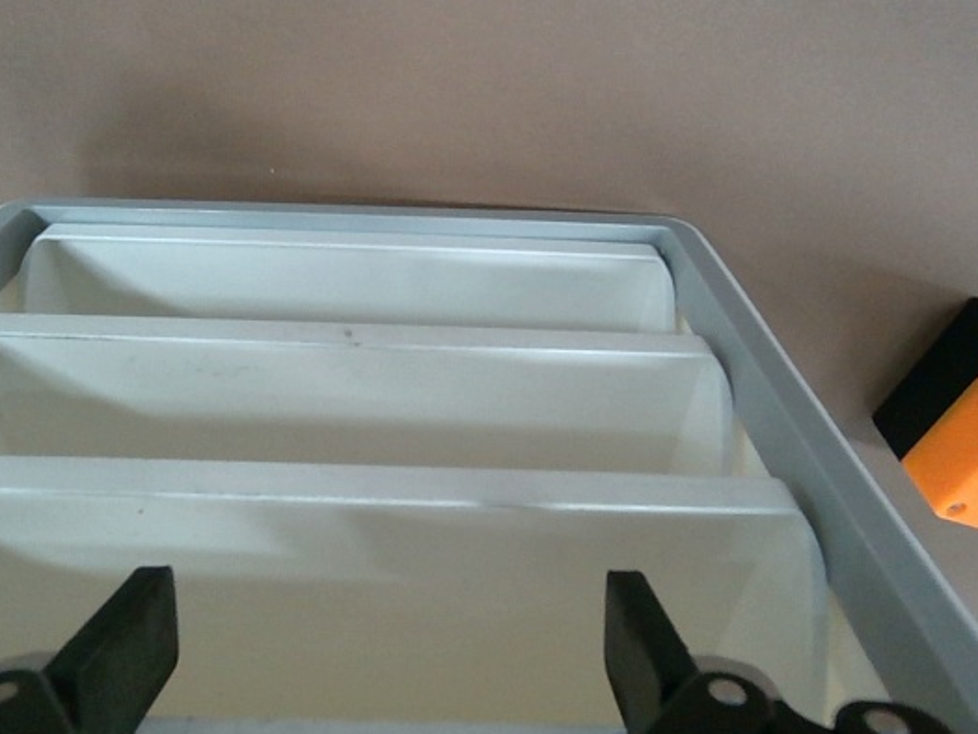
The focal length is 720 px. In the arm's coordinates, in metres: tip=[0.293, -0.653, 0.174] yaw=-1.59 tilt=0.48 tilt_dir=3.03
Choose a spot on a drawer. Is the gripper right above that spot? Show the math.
Drawer: pixel (323, 524)
Where the gripper would land: (403, 531)
Offset right in the picture: about -0.020 m
Offset up in the picture: about 0.002 m
Picture right, in the arm's axes = (cos(yaw), sin(yaw)) = (cos(-1.59), sin(-1.59)) = (-0.019, -1.000)
Picture up, in the arm's axes = (-sin(yaw), cos(yaw)) = (1.000, -0.019)
Move = offset right * picture right + offset up * picture up = -0.020 * (-0.019, -1.000) + 0.002 * (1.000, -0.019) = (0.002, 0.020) m
Target = tip + move = (0.293, -0.653) + (0.002, 0.020) = (0.295, -0.633) m
Length of the move = sqrt(0.002^2 + 0.020^2) = 0.02010 m
Lined up (within 0.02 m)? 0.02010 >= 0.02, so no
